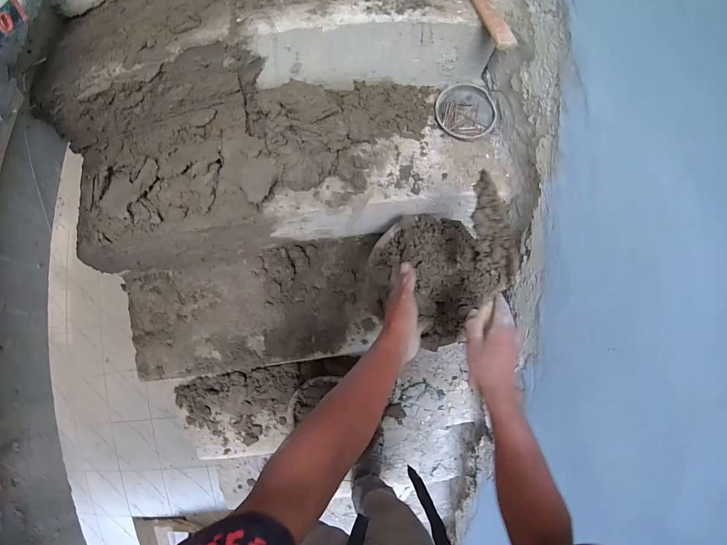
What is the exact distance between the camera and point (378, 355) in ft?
1.454

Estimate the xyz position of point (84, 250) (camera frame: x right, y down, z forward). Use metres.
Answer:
(-0.554, -0.062, 0.590)

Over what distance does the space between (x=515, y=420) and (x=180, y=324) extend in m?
0.743

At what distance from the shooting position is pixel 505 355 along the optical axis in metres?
0.444

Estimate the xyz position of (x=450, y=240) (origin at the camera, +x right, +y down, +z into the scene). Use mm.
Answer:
(161, -62, 676)

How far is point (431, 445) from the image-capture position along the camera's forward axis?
1.212 metres

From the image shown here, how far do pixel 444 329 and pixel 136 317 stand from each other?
729mm

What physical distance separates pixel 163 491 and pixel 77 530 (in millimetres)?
3119

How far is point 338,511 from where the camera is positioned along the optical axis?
4.160 feet

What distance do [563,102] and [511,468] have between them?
525 mm

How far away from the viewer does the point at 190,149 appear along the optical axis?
604mm

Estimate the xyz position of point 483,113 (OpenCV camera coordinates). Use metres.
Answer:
(0.246, -0.332, 0.691)

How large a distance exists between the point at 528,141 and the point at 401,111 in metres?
0.257

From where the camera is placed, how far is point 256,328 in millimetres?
822

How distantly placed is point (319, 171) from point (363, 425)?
0.438 metres

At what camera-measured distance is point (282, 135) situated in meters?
0.618

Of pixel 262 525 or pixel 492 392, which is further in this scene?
pixel 492 392

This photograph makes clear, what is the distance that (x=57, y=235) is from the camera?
2816 mm

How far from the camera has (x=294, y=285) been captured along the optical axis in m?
0.848
